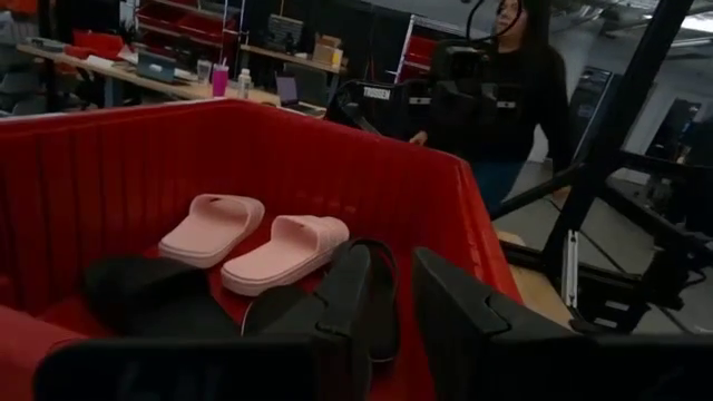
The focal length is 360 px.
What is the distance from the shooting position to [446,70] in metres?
0.58

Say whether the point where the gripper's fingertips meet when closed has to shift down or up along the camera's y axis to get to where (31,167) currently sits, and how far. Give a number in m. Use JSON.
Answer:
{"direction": "up", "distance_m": 0.052}

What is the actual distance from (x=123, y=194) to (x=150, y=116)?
10.4 cm

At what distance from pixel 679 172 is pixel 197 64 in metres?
2.53

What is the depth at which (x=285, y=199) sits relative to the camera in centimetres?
68.6

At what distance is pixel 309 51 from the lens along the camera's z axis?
4617 mm

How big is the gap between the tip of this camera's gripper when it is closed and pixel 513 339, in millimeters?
56

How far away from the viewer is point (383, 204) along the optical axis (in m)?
0.66

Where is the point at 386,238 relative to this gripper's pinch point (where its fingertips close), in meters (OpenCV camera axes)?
(0.040, 0.047, 0.562)

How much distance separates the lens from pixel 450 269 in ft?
0.29

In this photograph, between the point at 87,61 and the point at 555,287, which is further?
the point at 87,61

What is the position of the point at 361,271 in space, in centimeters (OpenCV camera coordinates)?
(0.1, 1.6, 8.6)

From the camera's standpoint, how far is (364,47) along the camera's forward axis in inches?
180.76

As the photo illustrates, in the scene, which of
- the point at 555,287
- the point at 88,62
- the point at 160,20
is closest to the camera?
the point at 555,287

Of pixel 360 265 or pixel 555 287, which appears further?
pixel 555 287

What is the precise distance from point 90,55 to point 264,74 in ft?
8.22

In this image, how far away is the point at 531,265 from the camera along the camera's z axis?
770mm

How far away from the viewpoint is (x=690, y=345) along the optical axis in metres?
0.04

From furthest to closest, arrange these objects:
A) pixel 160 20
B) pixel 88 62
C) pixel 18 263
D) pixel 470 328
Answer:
pixel 160 20 > pixel 88 62 > pixel 18 263 > pixel 470 328

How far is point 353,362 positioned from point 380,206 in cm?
59.7

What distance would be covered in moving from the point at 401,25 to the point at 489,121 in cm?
445.8

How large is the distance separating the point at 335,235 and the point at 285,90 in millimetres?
1927

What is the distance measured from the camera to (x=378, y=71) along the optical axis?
4616mm

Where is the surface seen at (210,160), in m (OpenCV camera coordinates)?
(-0.250, -0.071, 0.603)

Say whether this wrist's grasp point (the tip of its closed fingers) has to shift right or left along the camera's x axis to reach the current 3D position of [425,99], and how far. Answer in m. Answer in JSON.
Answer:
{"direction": "right", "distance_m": 0.094}

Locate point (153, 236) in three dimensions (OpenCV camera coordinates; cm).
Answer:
(-29.4, 4.7, 51.1)

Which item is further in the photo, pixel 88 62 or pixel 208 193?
pixel 88 62
